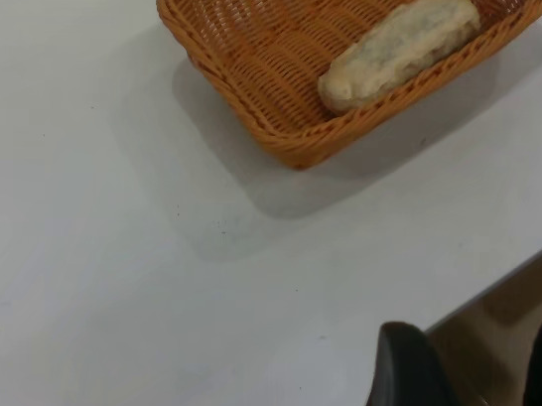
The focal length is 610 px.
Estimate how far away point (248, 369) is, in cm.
42.9
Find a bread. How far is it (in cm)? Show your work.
Position in the image: (398, 49)
Opposite edges: (320, 97), (470, 1)
Span in pixels = √((470 − 320)² + (97 − 1)²) = 178 px
Actual span ≈ 14.4 cm
Distance from the camera = focal length × actual span ÷ span in pixels = 610 × 14.4 ÷ 178 = 49.3 cm
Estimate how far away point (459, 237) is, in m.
0.46
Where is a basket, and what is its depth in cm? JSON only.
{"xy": [224, 80], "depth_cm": 43.4}
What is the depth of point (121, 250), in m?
0.49
